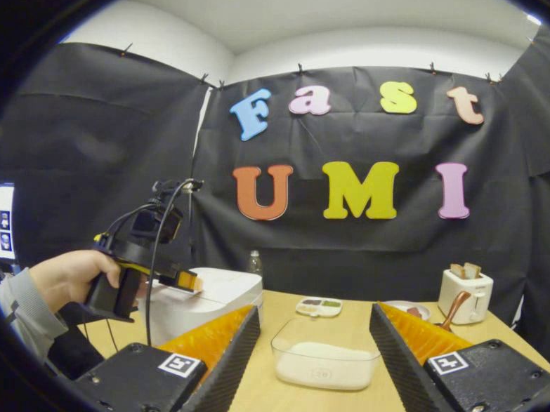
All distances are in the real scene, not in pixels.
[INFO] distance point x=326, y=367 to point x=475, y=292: 500 millimetres
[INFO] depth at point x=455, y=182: 824 millimetres
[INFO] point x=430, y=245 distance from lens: 865 millimetres
